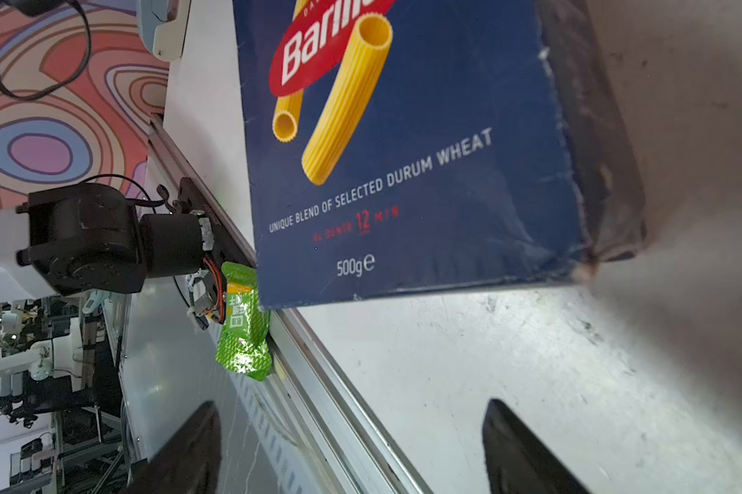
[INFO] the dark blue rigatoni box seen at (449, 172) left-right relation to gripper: right
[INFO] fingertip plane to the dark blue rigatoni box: 3.0 cm
